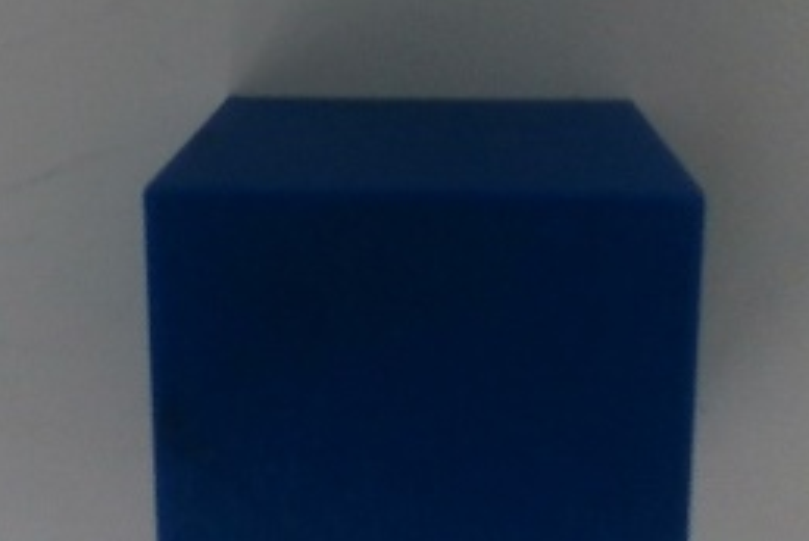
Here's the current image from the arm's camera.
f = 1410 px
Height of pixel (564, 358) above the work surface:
4.8 cm
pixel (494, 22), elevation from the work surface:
0.0 cm
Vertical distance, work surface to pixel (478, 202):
4.7 cm
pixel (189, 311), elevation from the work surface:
4.8 cm
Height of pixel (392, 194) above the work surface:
4.7 cm
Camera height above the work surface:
16.6 cm
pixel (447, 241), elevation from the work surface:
4.8 cm
